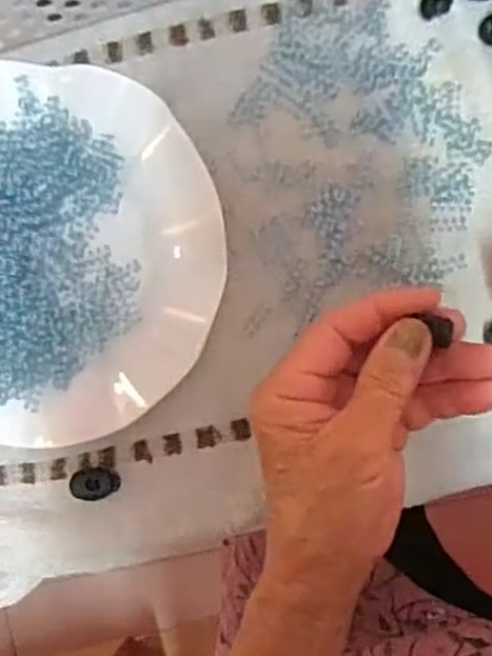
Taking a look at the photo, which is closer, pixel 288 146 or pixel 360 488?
pixel 360 488

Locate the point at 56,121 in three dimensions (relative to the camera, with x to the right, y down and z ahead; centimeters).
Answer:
(-9.4, -10.1, 40.1)

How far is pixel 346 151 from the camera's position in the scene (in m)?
0.397

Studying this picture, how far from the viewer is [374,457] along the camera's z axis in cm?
30.0

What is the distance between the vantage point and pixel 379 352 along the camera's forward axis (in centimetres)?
31.7

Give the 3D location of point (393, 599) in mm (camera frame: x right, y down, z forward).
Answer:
(96, 176, 472)

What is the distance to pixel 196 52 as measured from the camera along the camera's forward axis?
0.412 metres

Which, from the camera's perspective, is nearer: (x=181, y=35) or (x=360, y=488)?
(x=360, y=488)

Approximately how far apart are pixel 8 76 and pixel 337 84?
0.163 meters

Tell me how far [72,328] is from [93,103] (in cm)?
11.1

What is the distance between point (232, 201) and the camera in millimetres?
400

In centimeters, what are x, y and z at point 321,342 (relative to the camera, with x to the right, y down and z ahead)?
(3.2, 0.7, 32.0)

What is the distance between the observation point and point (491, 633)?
1.319 feet

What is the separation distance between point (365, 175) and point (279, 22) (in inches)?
3.53

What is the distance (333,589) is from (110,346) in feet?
0.549

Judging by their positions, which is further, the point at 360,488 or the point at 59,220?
the point at 59,220

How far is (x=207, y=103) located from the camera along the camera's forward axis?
40.7 centimetres

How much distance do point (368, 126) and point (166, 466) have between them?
20.0 cm

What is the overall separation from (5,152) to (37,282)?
2.64 inches

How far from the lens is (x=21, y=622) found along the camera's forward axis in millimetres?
885

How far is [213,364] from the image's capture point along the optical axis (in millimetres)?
391
